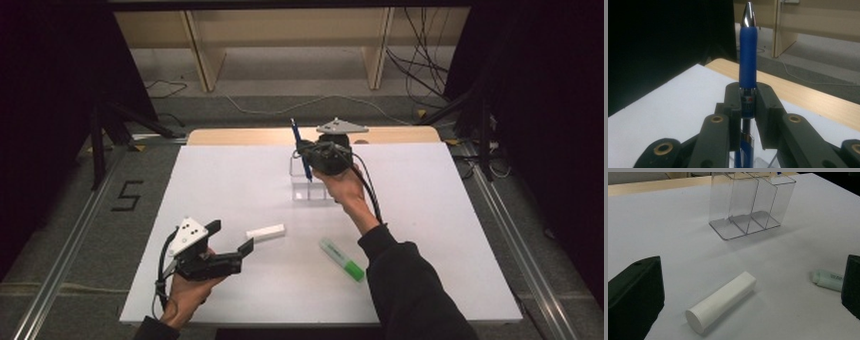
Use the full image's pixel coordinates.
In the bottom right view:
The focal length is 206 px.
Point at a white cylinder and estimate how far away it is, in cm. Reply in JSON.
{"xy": [723, 300], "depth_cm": 21.6}
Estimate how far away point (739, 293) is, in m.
0.230
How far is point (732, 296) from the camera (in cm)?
22.3
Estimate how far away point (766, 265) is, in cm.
29.9
